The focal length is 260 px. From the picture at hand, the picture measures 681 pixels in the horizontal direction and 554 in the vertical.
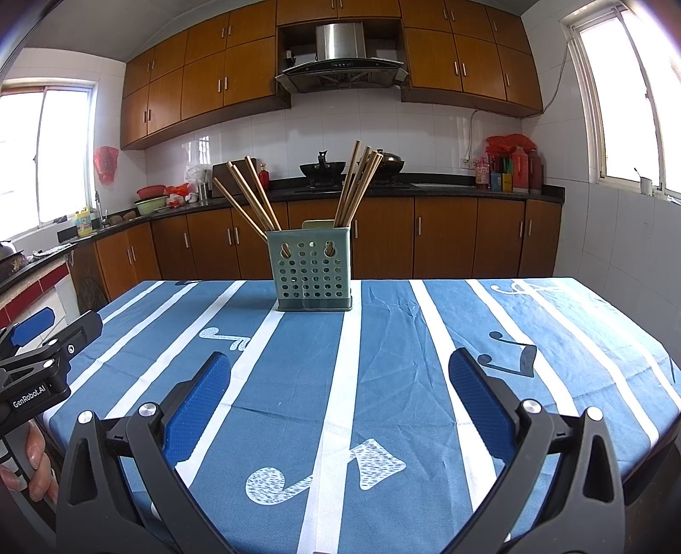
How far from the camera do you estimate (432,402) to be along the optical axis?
0.244 meters

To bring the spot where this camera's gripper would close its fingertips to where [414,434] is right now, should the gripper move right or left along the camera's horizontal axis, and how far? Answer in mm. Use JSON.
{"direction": "right", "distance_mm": 68}

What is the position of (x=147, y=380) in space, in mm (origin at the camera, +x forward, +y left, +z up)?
(265, 263, -141)

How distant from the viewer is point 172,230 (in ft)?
5.316

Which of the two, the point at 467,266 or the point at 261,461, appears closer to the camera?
the point at 261,461

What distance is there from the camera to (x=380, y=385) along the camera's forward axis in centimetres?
27.7

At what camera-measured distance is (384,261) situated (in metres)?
1.606

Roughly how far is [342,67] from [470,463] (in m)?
1.877

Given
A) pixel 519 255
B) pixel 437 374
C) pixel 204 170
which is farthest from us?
pixel 204 170

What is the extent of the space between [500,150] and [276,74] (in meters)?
1.753

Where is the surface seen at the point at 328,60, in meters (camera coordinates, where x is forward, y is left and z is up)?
(1.237, 0.076, 1.353)

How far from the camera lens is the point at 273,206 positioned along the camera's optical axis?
1.529 meters

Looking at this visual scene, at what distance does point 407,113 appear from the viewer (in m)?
1.741

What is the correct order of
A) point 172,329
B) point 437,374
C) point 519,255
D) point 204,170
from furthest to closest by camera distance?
point 204,170
point 519,255
point 172,329
point 437,374

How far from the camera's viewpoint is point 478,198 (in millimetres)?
1406

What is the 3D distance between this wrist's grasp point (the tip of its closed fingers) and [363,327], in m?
0.268

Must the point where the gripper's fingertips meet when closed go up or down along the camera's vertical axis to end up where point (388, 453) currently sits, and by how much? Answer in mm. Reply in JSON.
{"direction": "down", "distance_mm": 120}

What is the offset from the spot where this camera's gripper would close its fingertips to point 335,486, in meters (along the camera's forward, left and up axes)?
(0.034, 0.005, -0.133)

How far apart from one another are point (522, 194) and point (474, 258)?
0.598m

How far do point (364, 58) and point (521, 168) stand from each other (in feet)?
4.322

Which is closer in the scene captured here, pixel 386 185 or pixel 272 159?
pixel 386 185

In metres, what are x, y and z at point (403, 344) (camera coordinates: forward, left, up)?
(0.345, -0.086, -0.093)

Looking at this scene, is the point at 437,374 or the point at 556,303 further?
the point at 556,303

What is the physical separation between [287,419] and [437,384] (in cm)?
16.8

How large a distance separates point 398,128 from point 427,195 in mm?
774

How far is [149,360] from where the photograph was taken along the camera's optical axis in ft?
0.996

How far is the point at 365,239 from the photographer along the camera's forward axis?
1562mm
